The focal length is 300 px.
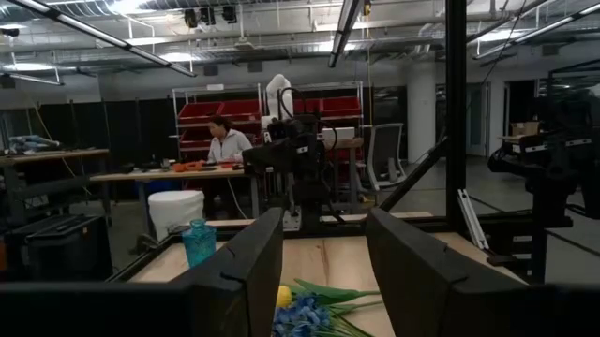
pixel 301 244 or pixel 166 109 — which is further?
pixel 166 109

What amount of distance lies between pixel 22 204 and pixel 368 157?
3.307m

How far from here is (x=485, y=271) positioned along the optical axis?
0.063 meters

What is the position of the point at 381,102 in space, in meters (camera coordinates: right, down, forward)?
(1.292, -1.123, 4.950)

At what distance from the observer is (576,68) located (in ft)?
15.395

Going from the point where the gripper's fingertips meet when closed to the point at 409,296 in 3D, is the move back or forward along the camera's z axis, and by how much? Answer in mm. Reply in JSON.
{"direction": "back", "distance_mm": 35}

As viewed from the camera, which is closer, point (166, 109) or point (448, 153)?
point (448, 153)

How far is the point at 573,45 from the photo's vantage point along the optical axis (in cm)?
472.4

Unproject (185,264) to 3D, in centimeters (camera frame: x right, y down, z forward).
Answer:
(-25.0, 20.0, 64.7)

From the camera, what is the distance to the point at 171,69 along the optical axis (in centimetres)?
491.6

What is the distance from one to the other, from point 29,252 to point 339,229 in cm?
225.7

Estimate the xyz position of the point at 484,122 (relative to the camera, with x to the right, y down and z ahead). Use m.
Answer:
(3.058, -0.824, 5.052)

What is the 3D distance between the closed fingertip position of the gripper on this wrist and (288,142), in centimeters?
49.5

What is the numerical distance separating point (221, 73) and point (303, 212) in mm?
4741

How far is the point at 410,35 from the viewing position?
4.402 metres

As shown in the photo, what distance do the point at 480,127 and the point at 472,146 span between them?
1.090 ft

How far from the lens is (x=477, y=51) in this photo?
4.866 metres

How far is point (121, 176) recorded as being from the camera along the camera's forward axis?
2997 mm

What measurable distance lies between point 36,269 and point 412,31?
4.924 meters

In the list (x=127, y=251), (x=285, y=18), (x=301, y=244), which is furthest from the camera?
(x=285, y=18)

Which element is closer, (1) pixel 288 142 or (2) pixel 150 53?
(1) pixel 288 142

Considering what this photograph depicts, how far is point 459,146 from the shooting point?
71.6 cm

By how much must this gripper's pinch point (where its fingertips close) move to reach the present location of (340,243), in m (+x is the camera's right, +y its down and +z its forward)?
(0.081, 0.152, 0.602)

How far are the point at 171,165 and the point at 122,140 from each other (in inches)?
65.00

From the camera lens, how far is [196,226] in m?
0.623

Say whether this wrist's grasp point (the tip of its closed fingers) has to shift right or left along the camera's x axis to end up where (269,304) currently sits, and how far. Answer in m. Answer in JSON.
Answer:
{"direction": "left", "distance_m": 0.019}

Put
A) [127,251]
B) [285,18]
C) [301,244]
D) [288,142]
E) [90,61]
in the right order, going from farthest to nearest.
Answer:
1. [90,61]
2. [285,18]
3. [127,251]
4. [301,244]
5. [288,142]
